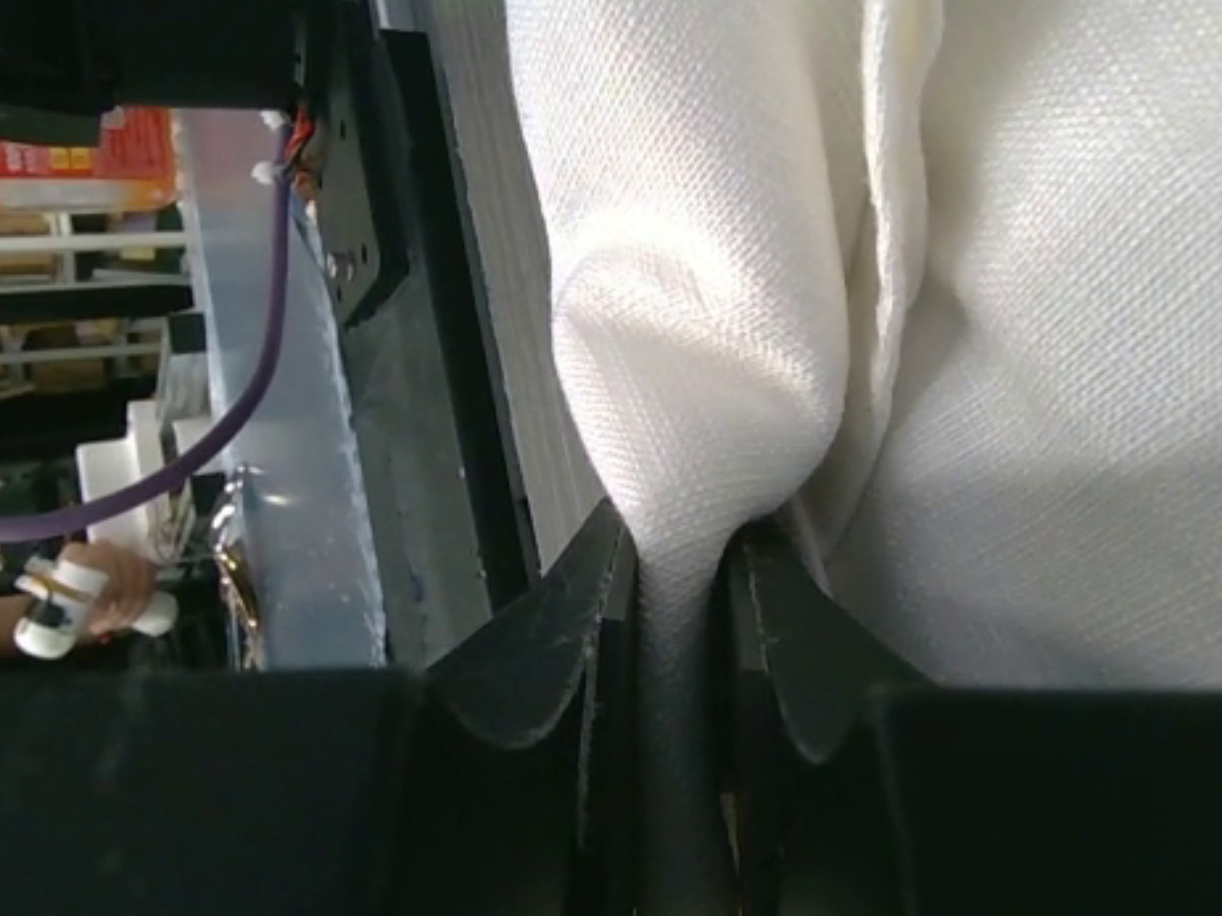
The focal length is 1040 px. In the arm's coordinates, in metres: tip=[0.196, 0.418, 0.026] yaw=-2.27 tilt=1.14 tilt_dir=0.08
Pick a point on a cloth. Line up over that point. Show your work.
Cloth: pixel (1038, 149)
Spot straight below the gripper: (764, 512)
Offset right in the picture ≈ 0.048 m
Offset up in the picture ≈ 0.051 m
Picture right, in the arm's axes = (cos(yaw), sin(yaw)) = (cos(-2.27), sin(-2.27)) = (-0.644, -0.765)
Picture up, in the arm's axes = (-sin(yaw), cos(yaw)) = (0.765, -0.644)
Move = offset right × picture right + offset up × picture up = 0.048 × (-0.644, -0.765) + 0.051 × (0.765, -0.644) = (0.008, -0.070) m
Target = tip + move = (0.196, 0.418) + (0.008, -0.070) = (0.204, 0.348) m
Distance to move = √(0.008² + (-0.070)²) = 0.070 m
Lined up to begin with (within 0.02 m)? 0.070 ≥ 0.02, so no
